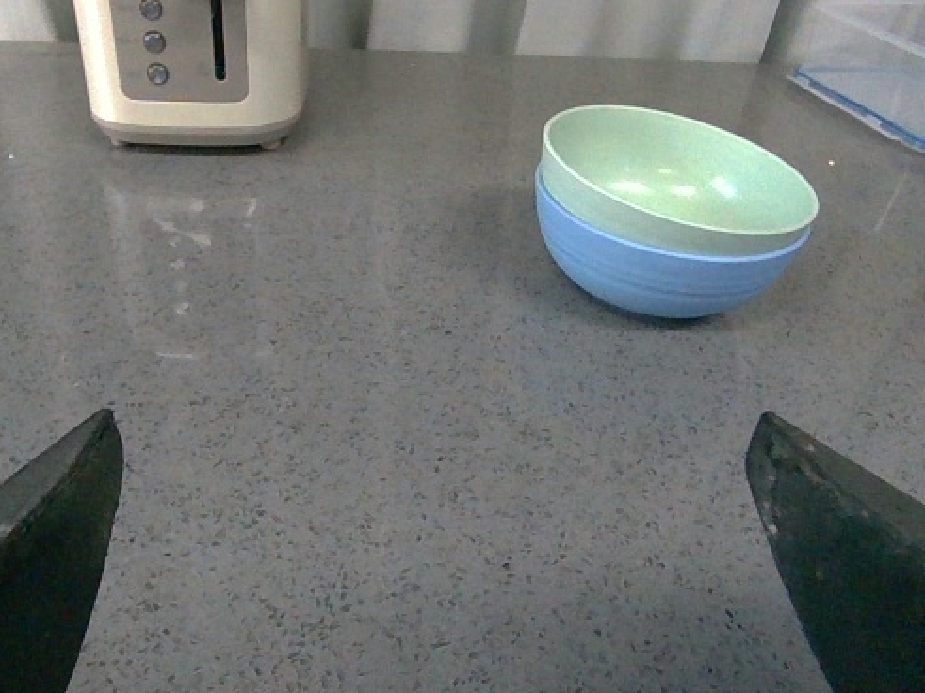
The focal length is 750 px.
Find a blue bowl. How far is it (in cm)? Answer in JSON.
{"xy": [645, 279], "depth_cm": 35.0}
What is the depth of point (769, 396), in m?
0.340
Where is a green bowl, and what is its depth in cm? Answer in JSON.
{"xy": [662, 179], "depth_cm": 44.3}
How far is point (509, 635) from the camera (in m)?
0.236
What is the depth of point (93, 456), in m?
0.090
